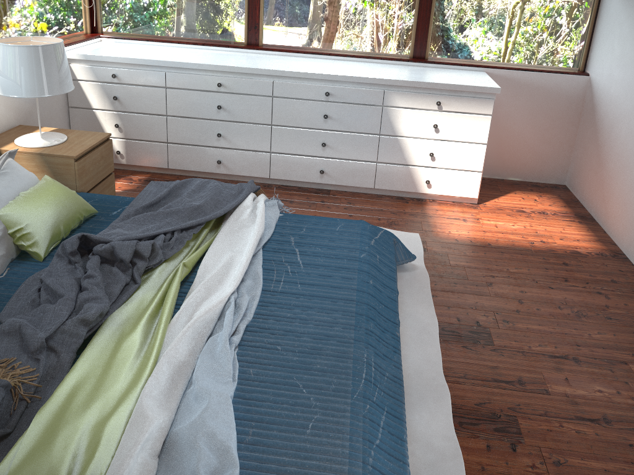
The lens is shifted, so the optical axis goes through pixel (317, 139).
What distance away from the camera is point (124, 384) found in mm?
1629

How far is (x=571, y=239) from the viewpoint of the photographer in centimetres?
352

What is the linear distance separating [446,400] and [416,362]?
230mm

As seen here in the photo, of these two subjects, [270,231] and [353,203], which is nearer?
[270,231]

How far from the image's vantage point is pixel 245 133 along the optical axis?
155 inches

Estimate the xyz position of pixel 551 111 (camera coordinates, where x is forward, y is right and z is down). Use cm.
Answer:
(425, 185, -22)

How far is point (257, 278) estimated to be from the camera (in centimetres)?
230

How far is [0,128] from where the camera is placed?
130 inches

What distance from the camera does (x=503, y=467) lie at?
1.87 metres

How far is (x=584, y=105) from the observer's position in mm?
4202

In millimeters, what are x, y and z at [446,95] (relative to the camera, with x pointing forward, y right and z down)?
(3706, 885, -302)

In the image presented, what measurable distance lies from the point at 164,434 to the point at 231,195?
1.46 metres

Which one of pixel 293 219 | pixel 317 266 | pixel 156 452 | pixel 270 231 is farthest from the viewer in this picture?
pixel 293 219

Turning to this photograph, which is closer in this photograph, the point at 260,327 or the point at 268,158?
the point at 260,327

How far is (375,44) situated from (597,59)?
1.66 metres

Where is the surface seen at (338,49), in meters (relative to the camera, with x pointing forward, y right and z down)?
(4.39, 0.18, -0.73)

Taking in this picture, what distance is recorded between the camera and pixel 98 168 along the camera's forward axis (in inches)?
128

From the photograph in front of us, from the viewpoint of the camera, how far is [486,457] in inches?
75.0

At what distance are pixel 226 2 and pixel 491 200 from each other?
2.59 metres

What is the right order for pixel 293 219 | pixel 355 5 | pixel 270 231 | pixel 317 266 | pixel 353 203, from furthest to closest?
pixel 355 5 > pixel 353 203 > pixel 293 219 > pixel 270 231 > pixel 317 266

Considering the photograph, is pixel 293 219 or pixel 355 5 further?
pixel 355 5

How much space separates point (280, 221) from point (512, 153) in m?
2.36

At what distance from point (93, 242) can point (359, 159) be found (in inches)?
83.3
